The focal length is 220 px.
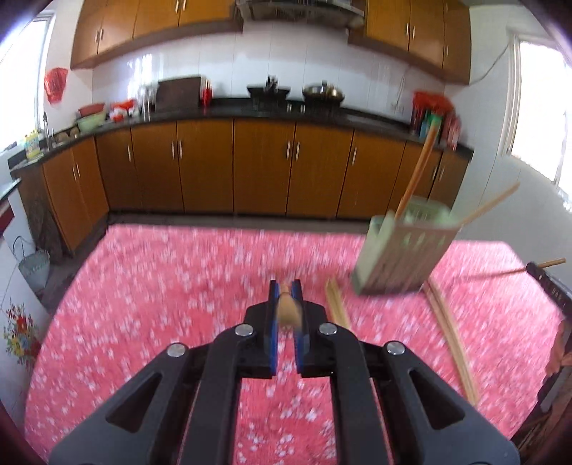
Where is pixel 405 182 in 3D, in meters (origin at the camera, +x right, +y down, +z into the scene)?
(0.931, -0.395, 1.475)

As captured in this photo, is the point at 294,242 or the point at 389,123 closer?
the point at 294,242

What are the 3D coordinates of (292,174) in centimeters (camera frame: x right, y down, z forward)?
(5.3, -39.0, 142.2)

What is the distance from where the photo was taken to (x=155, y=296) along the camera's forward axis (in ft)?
0.87

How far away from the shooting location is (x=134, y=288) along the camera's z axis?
0.27m

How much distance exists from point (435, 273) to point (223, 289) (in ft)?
1.31

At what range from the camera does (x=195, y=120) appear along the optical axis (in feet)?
3.79

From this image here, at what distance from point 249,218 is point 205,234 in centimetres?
124.5

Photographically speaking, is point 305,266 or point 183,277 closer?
point 183,277

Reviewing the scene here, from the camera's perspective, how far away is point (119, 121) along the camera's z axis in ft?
4.16

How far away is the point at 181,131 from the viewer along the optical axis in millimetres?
1185

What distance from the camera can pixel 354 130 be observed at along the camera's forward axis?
1255mm

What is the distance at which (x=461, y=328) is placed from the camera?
0.25m

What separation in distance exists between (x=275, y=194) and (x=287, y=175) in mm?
161

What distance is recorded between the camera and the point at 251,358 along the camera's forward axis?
6.5 cm

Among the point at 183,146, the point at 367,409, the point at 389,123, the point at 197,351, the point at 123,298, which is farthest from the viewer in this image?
the point at 389,123

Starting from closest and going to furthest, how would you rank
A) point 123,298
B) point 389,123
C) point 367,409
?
point 367,409, point 123,298, point 389,123

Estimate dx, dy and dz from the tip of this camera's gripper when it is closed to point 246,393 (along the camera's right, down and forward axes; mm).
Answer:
(-40, 133, 54)

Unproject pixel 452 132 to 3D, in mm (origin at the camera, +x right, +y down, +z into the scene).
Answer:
(1425, -864, 1316)

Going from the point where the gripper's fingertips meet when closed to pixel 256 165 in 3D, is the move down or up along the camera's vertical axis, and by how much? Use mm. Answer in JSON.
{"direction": "up", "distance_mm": 473}

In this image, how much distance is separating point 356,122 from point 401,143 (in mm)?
350

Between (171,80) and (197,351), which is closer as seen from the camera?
(197,351)

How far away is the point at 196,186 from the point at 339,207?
104.2cm

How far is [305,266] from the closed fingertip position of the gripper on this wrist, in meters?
0.23

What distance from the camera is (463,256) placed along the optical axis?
0.43 m

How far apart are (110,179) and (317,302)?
1.82m

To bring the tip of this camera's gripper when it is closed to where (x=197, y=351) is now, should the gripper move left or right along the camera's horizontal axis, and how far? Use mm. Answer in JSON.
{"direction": "left", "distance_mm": 31}
